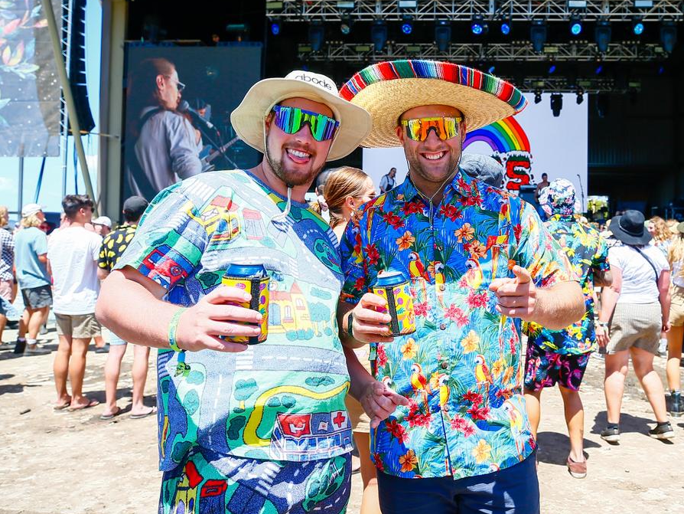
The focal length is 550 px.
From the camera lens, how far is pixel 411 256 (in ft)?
5.41

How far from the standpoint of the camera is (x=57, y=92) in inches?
565

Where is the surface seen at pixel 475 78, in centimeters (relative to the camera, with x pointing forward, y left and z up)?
(167, -41, 54)

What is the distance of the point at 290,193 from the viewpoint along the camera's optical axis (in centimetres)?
153

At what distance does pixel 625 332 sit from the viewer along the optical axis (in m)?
4.27

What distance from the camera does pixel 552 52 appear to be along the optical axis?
14.4m

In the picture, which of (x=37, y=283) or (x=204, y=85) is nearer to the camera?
(x=37, y=283)

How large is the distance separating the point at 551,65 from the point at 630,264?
13.3m

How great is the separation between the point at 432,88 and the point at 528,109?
16588 millimetres

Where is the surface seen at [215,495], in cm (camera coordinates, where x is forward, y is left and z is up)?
(129, 29, -55)

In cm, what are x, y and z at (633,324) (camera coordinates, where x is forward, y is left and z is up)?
(426, -228, -52)

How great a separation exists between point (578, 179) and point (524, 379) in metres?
14.0

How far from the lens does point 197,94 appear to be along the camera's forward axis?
13.8 m

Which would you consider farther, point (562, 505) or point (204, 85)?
point (204, 85)

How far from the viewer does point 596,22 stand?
13.1 metres

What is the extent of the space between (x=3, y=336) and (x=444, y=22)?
36.2 ft

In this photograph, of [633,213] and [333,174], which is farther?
[633,213]

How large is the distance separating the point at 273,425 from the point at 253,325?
1.12 feet

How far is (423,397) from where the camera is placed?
157 cm

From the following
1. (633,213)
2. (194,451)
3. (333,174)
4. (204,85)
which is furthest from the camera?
(204,85)

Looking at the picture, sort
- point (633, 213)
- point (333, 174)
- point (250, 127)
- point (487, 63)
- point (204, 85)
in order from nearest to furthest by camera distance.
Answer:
point (250, 127), point (333, 174), point (633, 213), point (204, 85), point (487, 63)

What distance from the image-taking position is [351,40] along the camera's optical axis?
16.1m

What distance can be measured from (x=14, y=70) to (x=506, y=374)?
16.8 metres
